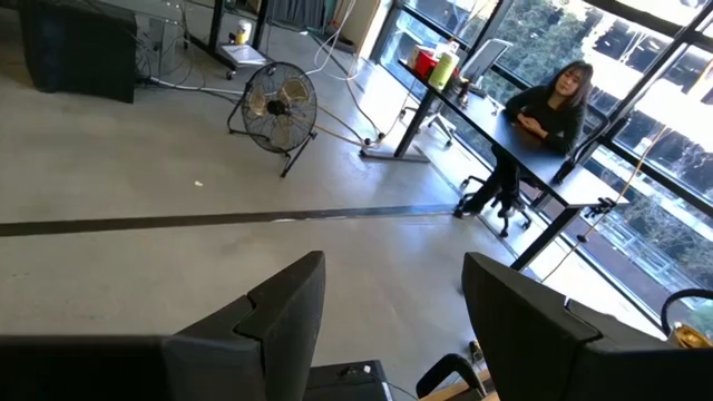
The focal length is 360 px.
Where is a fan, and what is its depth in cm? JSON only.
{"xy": [275, 105], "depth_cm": 221.6}
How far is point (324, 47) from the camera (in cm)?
461.7
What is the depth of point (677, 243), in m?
2.666
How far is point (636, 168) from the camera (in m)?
2.826
